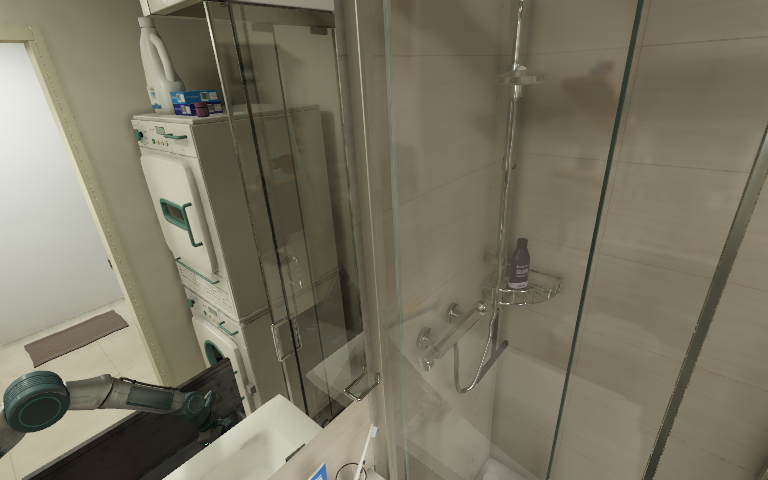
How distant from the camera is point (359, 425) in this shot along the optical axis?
90.2 centimetres

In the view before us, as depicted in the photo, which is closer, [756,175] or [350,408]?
[756,175]

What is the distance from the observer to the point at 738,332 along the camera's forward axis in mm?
1023

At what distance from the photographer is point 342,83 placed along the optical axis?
24.50 inches

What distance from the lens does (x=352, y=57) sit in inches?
23.95

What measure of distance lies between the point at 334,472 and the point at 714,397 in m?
1.143

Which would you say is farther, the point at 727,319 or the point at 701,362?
the point at 701,362

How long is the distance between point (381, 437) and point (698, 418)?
3.334 ft

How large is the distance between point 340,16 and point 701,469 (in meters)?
1.688

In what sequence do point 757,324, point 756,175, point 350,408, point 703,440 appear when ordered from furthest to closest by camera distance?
point 703,440 > point 757,324 > point 350,408 > point 756,175

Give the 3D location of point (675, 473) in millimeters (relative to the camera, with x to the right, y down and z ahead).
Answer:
(1004, 804, 1275)

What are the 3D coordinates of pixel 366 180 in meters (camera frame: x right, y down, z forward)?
(-0.032, -0.110, 0.685)

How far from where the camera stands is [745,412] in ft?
3.536

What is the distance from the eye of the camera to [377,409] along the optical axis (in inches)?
37.05

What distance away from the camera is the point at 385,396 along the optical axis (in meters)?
0.906

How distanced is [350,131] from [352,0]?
0.648 ft

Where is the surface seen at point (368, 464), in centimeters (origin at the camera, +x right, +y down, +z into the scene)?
(-4.1, 59.3, 97.8)

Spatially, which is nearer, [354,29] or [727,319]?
[354,29]

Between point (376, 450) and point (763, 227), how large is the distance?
44.59 inches

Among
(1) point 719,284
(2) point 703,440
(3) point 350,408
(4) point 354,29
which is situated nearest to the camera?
(1) point 719,284

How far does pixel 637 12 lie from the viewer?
368 mm

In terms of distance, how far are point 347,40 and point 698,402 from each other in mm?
1437

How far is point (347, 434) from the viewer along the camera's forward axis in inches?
34.32
